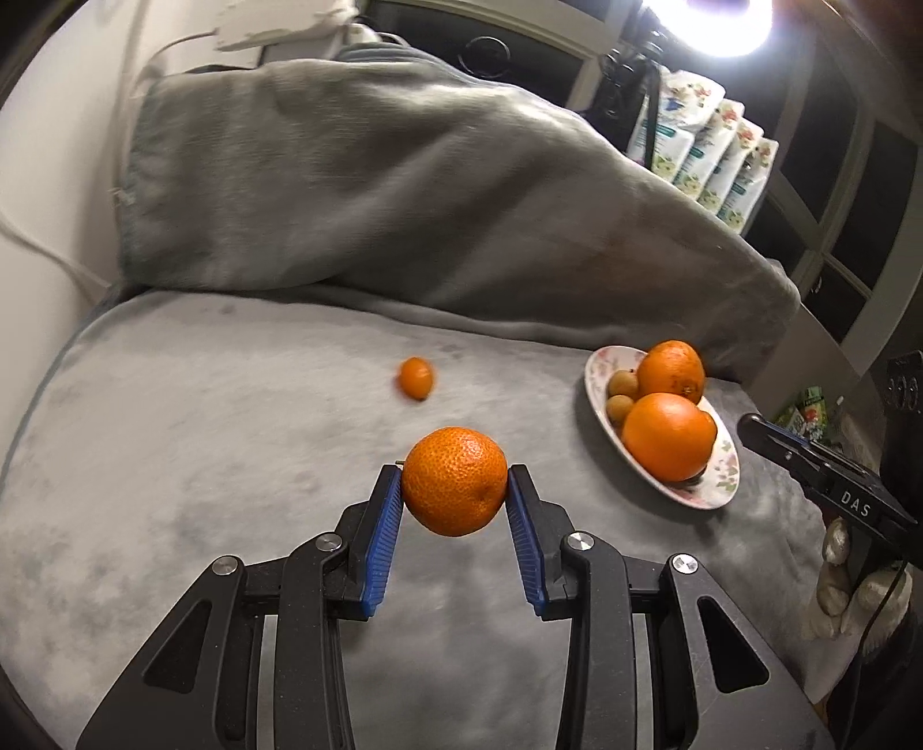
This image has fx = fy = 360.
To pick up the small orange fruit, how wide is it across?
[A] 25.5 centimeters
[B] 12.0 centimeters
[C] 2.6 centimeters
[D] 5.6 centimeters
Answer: C
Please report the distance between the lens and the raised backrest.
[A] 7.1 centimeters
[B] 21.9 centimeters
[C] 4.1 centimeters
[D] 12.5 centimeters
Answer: B
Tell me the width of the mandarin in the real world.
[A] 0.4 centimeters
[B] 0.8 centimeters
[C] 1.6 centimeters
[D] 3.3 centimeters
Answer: D
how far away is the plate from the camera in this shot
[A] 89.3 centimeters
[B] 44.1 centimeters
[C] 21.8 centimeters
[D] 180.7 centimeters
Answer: C
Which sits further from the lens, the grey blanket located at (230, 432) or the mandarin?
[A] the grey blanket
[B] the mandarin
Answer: A
